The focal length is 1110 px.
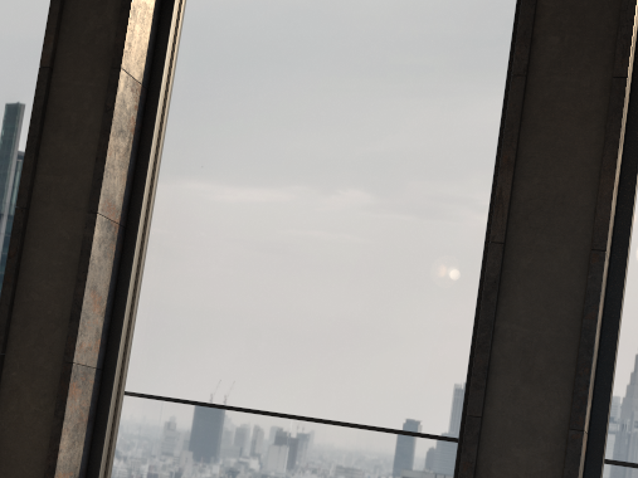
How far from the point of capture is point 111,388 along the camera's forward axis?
4462mm

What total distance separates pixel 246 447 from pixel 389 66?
5.24 feet

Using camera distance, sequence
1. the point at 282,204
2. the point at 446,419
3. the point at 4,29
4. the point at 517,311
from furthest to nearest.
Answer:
the point at 4,29
the point at 282,204
the point at 446,419
the point at 517,311

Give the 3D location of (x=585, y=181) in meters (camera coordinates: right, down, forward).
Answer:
(0.90, -0.19, 3.90)

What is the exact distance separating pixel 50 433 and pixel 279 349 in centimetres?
95

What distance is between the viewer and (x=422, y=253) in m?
4.28

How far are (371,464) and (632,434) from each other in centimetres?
92

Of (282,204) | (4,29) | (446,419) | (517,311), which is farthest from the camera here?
(4,29)

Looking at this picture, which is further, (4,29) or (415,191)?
(4,29)

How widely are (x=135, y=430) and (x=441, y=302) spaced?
1.33 meters

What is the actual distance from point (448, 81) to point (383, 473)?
4.99 feet

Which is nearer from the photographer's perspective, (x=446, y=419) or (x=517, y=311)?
(x=517, y=311)

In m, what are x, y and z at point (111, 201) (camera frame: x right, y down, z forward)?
(-0.84, -0.15, 4.47)

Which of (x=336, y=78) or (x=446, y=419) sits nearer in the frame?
(x=446, y=419)

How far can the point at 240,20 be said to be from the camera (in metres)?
4.71

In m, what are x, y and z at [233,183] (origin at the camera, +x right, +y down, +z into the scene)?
(-0.35, -0.23, 4.56)

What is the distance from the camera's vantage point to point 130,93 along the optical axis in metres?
4.56

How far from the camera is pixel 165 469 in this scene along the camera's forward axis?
4.37 metres

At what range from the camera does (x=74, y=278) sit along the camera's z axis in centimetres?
436

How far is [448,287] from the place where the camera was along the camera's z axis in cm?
422

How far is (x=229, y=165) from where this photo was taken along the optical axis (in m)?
4.58

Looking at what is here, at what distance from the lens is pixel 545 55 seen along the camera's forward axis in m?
4.04

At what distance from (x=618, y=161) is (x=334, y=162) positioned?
3.59 ft
